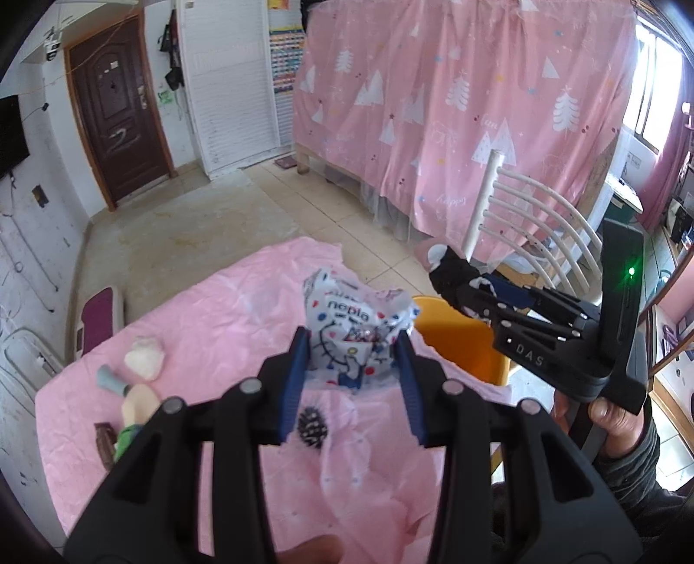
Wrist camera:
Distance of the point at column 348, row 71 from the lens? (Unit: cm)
Close to 125.7 centimetres.

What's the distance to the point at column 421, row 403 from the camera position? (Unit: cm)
7.3 centimetres, roughly.

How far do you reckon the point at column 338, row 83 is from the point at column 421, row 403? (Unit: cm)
Around 175.8 centimetres.

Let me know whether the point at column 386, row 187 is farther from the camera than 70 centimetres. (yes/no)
Yes.

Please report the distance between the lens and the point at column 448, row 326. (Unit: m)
Approximately 0.468 metres.

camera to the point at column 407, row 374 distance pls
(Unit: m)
That's 0.093 metres.

